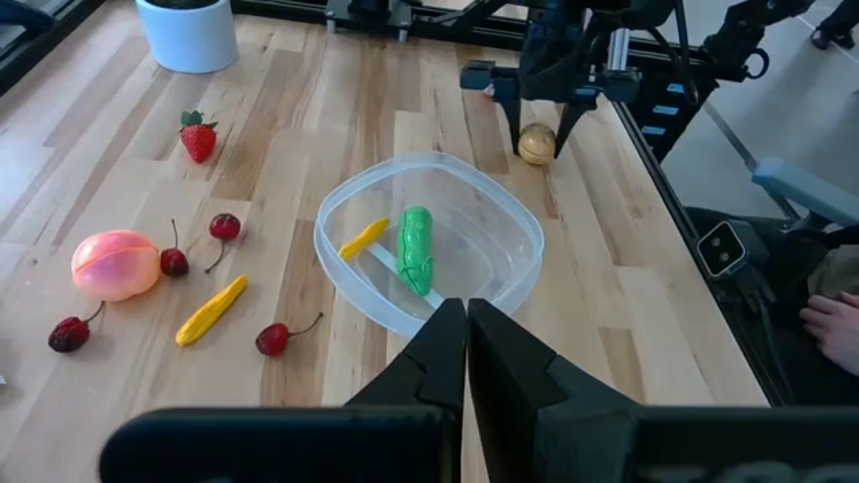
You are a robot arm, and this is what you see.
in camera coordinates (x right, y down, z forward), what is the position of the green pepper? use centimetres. (-1.5, -2.4, 39.2)
